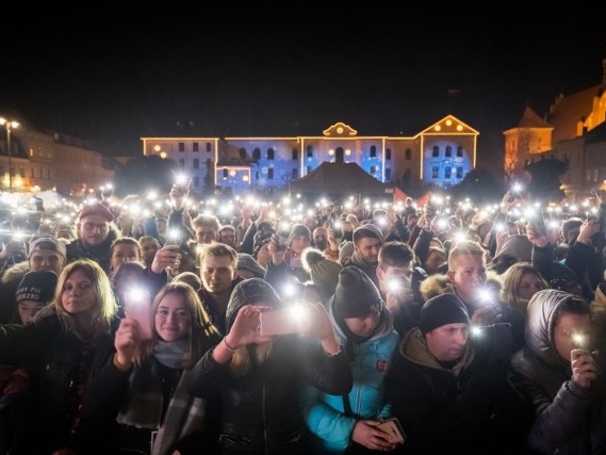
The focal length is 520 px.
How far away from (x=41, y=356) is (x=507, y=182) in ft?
239

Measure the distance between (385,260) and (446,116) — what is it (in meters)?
73.4

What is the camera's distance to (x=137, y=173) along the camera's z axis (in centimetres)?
6307

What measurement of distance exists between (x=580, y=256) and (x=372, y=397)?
565 cm

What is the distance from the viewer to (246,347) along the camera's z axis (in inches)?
122

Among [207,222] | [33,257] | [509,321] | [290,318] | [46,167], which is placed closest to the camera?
[290,318]

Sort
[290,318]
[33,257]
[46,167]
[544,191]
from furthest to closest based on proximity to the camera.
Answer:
[46,167], [544,191], [33,257], [290,318]

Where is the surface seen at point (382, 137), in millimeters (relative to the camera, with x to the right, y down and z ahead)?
(11744, -13169, 76103)

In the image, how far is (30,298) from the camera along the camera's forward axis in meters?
4.09

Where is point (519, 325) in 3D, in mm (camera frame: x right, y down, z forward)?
(1775, 804, 4263)

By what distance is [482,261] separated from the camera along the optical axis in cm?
473

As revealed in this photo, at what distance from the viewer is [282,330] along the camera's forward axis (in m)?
2.71

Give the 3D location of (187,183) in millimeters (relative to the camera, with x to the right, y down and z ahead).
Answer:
(-1819, -691, 8132)

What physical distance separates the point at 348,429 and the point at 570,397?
131cm

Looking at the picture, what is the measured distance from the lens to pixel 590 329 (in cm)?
337

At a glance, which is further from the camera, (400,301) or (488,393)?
(400,301)

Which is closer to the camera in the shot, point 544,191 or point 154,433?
point 154,433

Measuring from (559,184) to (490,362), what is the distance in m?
50.0

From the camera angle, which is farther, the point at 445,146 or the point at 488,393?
the point at 445,146

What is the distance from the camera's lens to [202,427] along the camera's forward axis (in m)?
3.19

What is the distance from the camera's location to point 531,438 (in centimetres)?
324

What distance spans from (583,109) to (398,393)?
86194 mm

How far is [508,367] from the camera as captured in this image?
3.43 meters
